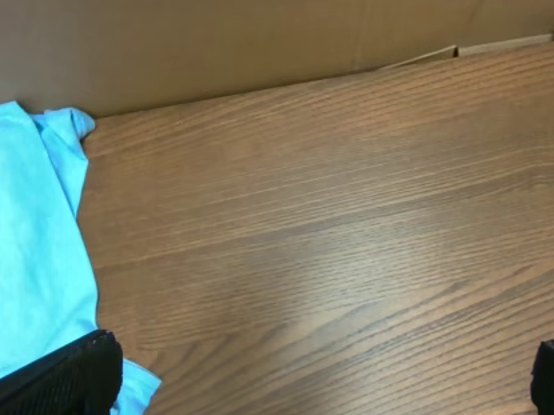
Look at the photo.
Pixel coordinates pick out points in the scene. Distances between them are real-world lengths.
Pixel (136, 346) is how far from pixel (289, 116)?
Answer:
Around 27.9 cm
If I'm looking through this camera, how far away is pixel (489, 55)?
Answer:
Around 49.2 cm
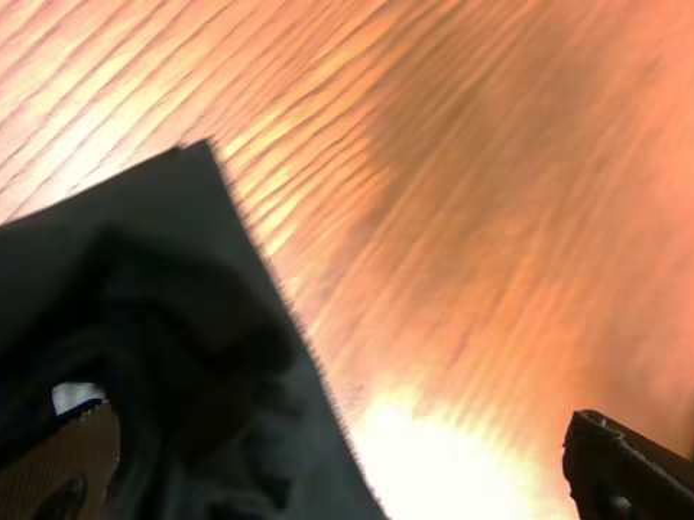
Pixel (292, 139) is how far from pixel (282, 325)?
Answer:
Around 9.2 cm
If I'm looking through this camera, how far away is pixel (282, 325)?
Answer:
Around 22.7 cm
